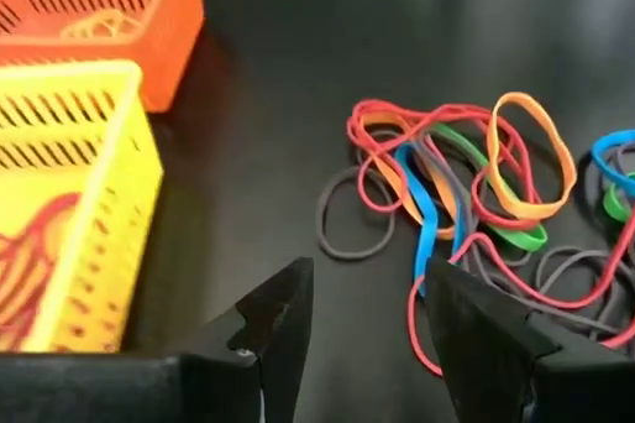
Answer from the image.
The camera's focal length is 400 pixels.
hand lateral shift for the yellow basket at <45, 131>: 15cm left
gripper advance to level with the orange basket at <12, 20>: 19cm
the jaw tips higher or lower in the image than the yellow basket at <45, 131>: lower
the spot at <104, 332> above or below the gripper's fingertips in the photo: below
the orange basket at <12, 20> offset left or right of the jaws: 22cm left
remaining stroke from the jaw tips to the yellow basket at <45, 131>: 9cm
